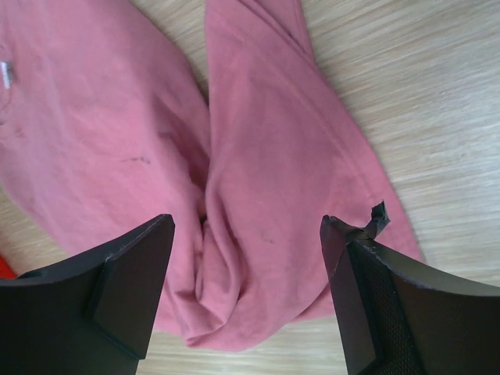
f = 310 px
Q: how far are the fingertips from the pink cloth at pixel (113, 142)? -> approximately 18.3 centimeters
